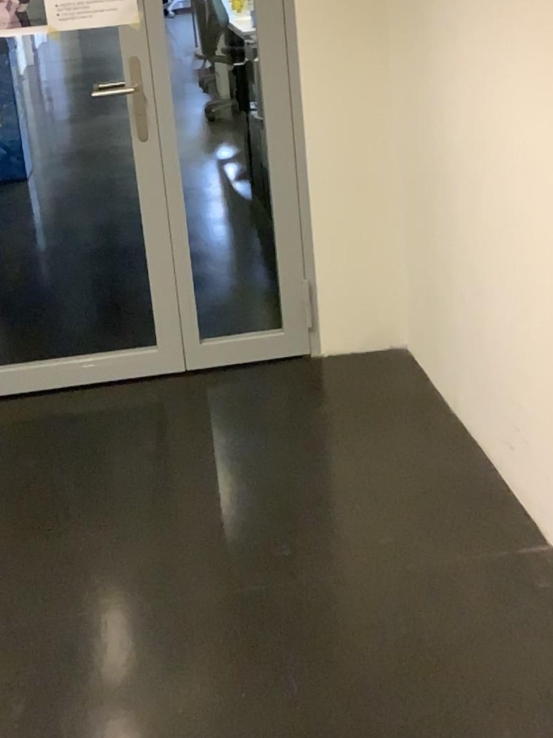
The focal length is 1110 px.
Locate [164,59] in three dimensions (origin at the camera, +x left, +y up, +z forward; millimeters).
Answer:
(368, 1019, 3573)

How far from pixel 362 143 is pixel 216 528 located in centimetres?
149

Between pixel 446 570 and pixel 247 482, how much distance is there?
2.31 ft

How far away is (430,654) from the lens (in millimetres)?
2495

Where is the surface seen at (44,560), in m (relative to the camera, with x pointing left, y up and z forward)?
(0.61, -0.50, 2.94)

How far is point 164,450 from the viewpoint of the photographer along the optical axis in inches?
137

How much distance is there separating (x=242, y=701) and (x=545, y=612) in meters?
0.72

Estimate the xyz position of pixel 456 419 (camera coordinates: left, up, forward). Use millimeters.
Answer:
(-551, -151, 3476)

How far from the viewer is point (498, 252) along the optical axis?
2873mm

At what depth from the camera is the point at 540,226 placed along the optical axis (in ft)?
8.36

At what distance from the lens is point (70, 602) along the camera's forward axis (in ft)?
9.06

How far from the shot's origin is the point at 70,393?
393cm

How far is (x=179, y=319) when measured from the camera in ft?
13.0

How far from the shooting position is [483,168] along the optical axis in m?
2.89

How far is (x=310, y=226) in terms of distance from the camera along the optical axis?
3870mm
